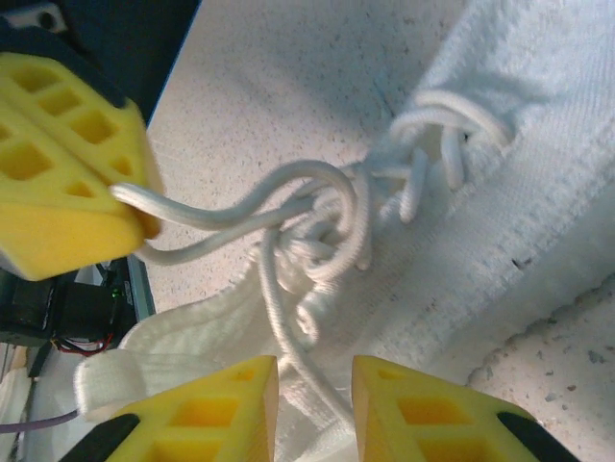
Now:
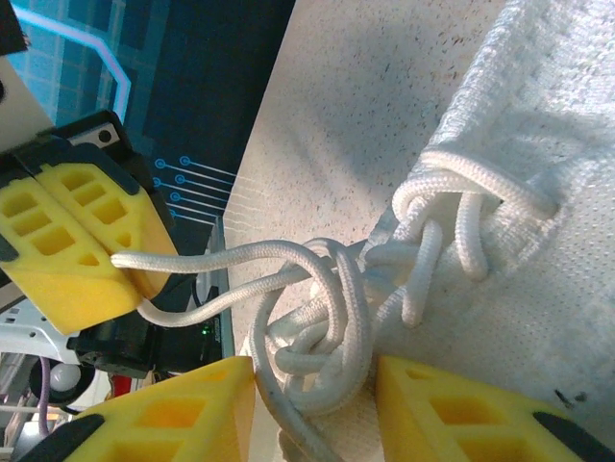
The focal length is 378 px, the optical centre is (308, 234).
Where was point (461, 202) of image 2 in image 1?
[444, 132]
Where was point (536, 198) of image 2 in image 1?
[502, 129]
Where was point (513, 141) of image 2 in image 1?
[478, 95]
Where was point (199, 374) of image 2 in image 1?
on the gripper
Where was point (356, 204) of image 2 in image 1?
[300, 160]
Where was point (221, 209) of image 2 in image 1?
hidden
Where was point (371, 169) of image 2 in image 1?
[316, 129]
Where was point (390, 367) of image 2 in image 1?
on the gripper
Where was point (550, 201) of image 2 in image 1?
[511, 132]
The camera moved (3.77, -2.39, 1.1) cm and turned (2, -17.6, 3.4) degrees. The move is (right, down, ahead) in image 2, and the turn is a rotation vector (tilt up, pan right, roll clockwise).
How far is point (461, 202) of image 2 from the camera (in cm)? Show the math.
Same point in image 1: (444, 132)
Lens distortion: small
Without the rotation = (444, 132) rotated by (-2, 17.6, -3.4) degrees = (587, 116)
Parallax in x = 587 - 461 = 126 px
Pixels from centre = 587 - 308 = 279 px
Depth = (focal length * move right - pixels from centre * move ahead) / parallax = (378 * 3.77 - 279 * 1.1) / 126 = (1425.06 - 306.9) / 126 = 1118.16 / 126 = 8.9 cm
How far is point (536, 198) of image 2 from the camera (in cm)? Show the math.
Same point in image 1: (502, 129)
Lens distortion: small
Without the rotation = (502, 129) rotated by (-2, 17.6, -3.4) degrees = (670, 101)
Parallax in x = 670 - 536 = 134 px
Pixels from centre = 670 - 308 = 362 px
Depth = (focal length * move right - pixels from centre * move ahead) / parallax = (378 * 3.77 - 362 * 1.1) / 134 = (1425.06 - 398.2) / 134 = 1026.86 / 134 = 7.7 cm
